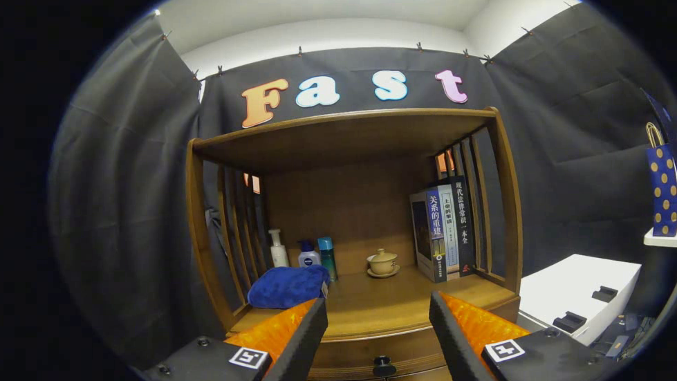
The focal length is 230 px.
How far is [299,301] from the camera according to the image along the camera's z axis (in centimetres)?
41.4

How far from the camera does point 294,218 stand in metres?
0.705

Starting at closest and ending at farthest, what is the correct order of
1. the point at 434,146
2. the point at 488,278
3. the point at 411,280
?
the point at 488,278, the point at 411,280, the point at 434,146

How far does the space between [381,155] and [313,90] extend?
0.855 m

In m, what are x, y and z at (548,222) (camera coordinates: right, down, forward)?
(1.193, 0.182, 0.865)

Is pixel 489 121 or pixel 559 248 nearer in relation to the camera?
pixel 489 121

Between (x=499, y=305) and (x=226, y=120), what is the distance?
1.509 meters

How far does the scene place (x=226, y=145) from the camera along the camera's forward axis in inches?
15.15

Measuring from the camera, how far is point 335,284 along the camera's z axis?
1.897 feet

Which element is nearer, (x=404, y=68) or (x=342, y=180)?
(x=342, y=180)

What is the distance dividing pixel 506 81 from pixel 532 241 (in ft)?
4.334

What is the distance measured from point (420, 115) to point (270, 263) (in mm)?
593

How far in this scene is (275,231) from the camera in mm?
650

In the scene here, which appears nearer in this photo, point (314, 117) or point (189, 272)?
point (314, 117)

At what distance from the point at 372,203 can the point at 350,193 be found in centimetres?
7.7

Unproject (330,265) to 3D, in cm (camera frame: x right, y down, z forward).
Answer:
(-2.7, 24.4, 61.9)

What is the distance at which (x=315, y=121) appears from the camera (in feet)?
1.189

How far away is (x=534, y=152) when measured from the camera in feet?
3.153

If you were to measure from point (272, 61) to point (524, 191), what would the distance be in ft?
6.059

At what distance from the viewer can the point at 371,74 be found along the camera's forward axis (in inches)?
49.21

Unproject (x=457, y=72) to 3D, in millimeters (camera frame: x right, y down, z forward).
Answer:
(812, -1027, 1278)

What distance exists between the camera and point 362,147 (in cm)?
53.6

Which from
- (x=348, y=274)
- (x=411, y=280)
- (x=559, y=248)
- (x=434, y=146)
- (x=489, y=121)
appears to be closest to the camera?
(x=489, y=121)
